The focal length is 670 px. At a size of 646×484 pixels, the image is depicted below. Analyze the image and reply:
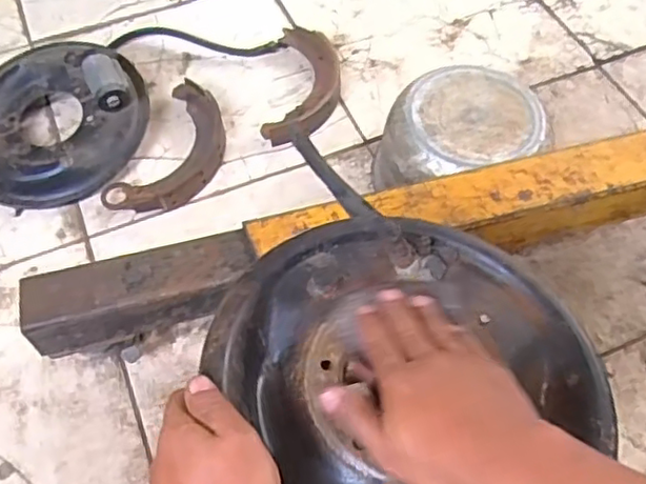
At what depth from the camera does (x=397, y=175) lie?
2.715 feet

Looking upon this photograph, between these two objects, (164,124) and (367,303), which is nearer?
(367,303)

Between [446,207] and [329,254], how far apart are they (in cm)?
22.6

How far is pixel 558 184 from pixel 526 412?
1.353 ft

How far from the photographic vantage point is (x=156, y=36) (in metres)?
1.07

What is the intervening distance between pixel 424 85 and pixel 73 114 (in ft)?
1.68

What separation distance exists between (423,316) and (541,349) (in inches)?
3.48

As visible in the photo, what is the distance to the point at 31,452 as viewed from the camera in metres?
0.73

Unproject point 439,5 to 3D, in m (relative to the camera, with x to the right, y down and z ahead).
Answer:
(0.190, -0.387, 1.100)

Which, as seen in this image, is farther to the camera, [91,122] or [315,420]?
[91,122]

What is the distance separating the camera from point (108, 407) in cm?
75.6

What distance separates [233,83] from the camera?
1.00m

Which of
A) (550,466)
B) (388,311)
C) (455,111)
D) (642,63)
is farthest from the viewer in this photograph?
(642,63)

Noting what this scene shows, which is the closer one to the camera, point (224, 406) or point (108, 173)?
point (224, 406)

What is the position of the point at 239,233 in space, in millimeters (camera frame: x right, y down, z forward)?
(-86, -9, 688)

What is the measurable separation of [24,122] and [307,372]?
0.69m

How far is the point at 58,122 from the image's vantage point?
3.181 ft

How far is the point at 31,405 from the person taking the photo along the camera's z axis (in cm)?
75.6

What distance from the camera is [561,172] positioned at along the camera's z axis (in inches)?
28.34

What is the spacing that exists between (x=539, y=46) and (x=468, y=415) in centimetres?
83.5

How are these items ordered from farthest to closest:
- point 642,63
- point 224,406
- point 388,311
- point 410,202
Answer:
1. point 642,63
2. point 410,202
3. point 388,311
4. point 224,406

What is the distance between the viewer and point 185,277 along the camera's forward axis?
0.66 m

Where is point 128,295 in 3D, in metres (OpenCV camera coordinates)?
(-0.188, 0.051, 0.649)
